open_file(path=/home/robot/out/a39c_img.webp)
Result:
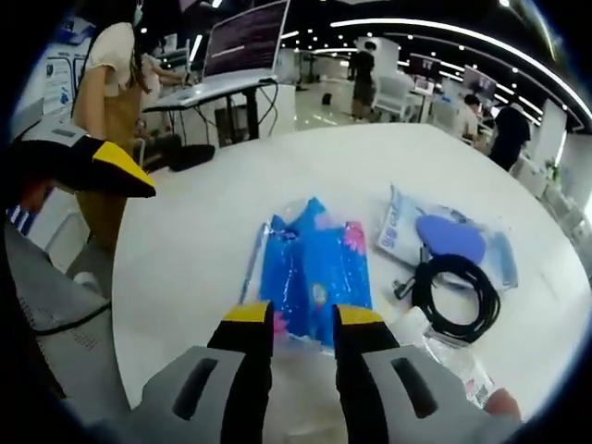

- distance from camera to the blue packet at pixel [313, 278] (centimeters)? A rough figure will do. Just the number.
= 14
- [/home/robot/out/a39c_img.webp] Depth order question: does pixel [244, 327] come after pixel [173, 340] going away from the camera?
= No.
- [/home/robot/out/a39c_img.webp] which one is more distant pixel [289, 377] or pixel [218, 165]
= pixel [218, 165]
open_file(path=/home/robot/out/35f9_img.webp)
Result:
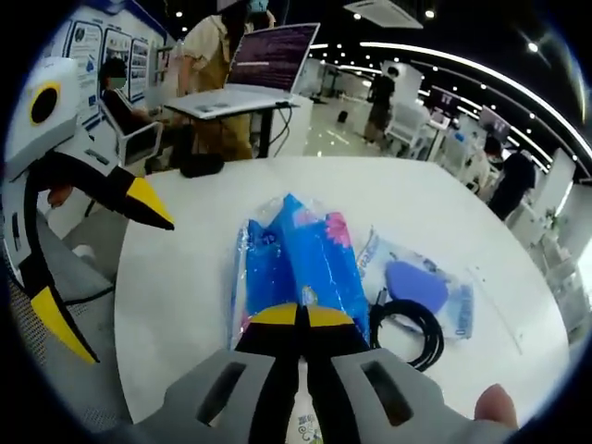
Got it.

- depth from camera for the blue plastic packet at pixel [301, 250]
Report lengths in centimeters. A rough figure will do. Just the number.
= 15
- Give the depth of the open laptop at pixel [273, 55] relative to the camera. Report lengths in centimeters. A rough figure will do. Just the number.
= 41
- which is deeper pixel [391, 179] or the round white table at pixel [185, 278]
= pixel [391, 179]
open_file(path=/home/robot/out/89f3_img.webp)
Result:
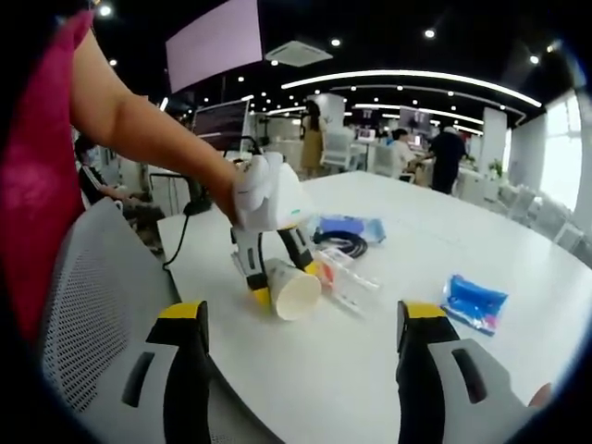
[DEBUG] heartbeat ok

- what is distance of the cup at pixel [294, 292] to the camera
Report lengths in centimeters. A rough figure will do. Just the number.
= 23
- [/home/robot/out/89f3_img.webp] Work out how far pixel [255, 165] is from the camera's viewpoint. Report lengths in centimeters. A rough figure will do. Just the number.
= 16
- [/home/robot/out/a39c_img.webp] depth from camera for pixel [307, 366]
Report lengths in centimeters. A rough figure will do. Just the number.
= 11
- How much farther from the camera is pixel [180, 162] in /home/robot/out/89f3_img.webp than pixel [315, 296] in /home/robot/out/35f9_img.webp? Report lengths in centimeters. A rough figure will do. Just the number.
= 7
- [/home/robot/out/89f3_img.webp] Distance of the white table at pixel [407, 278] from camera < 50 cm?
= Yes.
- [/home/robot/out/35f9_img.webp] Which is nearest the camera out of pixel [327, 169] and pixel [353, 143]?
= pixel [327, 169]
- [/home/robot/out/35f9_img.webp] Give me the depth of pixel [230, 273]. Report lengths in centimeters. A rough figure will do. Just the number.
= 22
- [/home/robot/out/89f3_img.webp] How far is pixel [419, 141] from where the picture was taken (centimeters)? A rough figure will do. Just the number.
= 276
